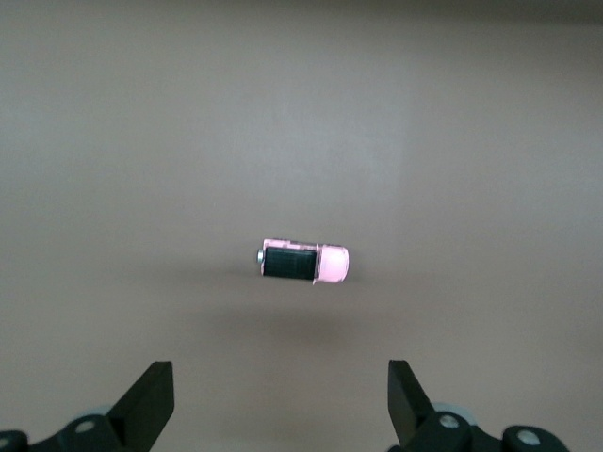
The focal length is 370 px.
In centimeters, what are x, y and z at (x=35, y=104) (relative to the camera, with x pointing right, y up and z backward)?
(-39.0, 18.1, -52.4)

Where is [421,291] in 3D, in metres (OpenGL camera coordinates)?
(0.181, -0.095, -0.562)

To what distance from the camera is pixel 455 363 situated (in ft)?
1.88

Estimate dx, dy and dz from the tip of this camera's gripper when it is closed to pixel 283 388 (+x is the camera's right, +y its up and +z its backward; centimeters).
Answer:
(-2.3, -18.5, -40.4)

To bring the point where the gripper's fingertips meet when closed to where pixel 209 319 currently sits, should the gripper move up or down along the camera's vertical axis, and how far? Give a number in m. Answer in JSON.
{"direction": "down", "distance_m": 0.074}

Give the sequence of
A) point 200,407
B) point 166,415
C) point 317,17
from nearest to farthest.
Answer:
point 166,415 < point 317,17 < point 200,407

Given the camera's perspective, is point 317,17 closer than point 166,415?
No

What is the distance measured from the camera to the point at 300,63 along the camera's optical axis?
1.740ft

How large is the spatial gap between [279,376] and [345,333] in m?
0.12

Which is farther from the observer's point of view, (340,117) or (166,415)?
(340,117)

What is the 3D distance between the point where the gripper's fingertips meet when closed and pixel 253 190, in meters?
0.40

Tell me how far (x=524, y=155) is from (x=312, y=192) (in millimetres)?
327

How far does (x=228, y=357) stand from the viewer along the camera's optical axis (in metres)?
0.56

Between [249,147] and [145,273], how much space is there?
0.24m

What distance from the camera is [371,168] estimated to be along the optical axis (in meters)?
0.55

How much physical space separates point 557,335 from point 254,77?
61.5cm

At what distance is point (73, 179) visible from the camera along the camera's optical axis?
1.753ft

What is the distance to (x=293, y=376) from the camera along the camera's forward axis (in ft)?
1.86

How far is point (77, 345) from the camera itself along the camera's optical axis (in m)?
0.55

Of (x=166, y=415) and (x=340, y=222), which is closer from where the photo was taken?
(x=166, y=415)

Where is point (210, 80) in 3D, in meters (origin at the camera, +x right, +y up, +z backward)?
(-0.136, 0.218, -0.528)

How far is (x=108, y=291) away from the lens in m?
0.55

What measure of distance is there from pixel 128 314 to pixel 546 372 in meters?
0.66

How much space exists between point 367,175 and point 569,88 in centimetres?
33.1

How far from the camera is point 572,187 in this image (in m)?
0.56

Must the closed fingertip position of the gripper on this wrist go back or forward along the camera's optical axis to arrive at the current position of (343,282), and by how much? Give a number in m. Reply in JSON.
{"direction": "forward", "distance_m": 0.394}

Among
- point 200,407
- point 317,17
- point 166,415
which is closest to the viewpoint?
point 166,415
